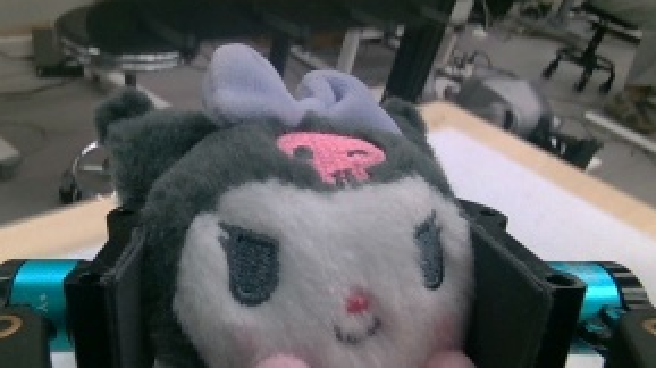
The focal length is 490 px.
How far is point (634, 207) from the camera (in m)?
0.55
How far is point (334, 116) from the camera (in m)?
0.10
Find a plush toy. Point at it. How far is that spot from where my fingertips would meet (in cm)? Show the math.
Where the fingertips would meet: pixel (298, 262), depth ≈ 11.4 cm
Plush toy: pixel (307, 257), depth ≈ 7.8 cm
Ahead = object depth - fingertip depth = 7.8 - 11.4 = -3.6 cm
Right of the fingertips ≈ -0.2 cm
Down from the fingertips ≈ -0.3 cm
Distance = sqrt(ahead^2 + right^2 + down^2) = sqrt((-3.6)^2 + (-0.2)^2 + (-0.3)^2) = 3.6 cm
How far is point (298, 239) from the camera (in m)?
0.08
